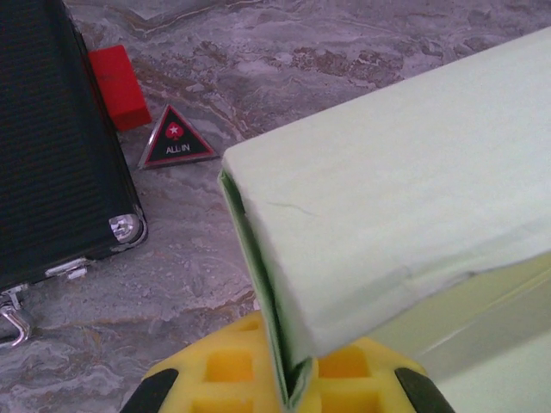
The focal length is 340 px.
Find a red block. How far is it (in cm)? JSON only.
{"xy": [112, 66], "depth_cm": 27.4}
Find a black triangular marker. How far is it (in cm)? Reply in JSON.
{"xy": [175, 144], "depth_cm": 29.3}
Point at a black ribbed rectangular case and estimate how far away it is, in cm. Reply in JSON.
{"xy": [71, 210], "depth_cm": 21.4}
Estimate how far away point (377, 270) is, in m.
0.06
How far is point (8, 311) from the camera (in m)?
0.23
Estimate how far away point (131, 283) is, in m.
0.27
